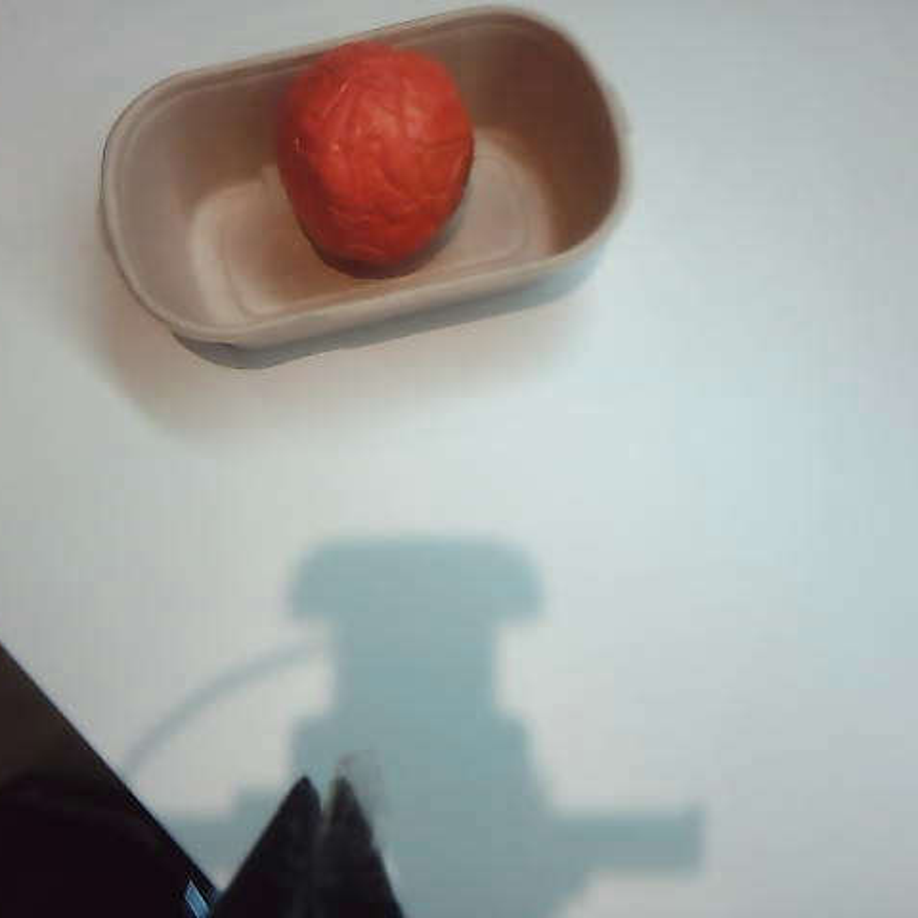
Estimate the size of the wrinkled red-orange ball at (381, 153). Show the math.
Real size ≈ 7.0 cm
Opposite edges: (278, 153), (471, 153)
Apparent size = 471 - 278 = 193 px
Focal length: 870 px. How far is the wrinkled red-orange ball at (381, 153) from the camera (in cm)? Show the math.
Distance = focal length · real size / apparent size = 870 · 7.0 / 193 = 31.6 cm
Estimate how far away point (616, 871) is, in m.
0.302
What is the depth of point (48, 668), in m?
0.322
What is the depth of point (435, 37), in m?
0.338
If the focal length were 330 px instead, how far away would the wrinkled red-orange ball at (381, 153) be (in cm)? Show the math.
Distance = focal length · real size / apparent size = 330 · 7.0 / 193 = 12.0 cm
